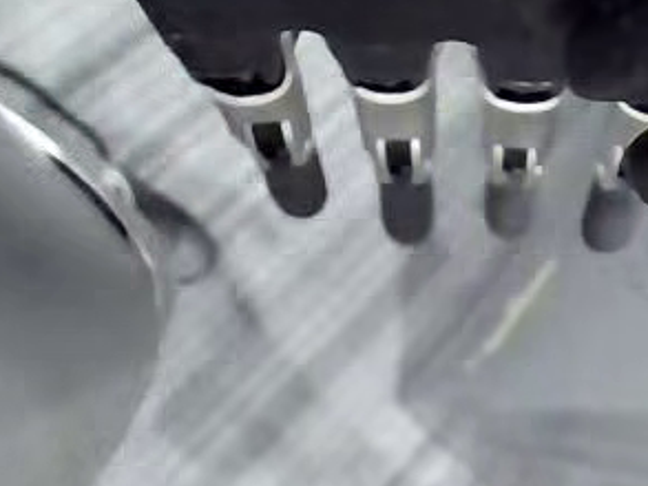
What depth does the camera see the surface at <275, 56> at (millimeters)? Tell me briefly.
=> Roughly 118 mm.
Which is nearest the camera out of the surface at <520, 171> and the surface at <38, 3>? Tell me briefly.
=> The surface at <520, 171> is nearer.
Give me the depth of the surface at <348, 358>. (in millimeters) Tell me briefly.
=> Its depth is about 587 mm.
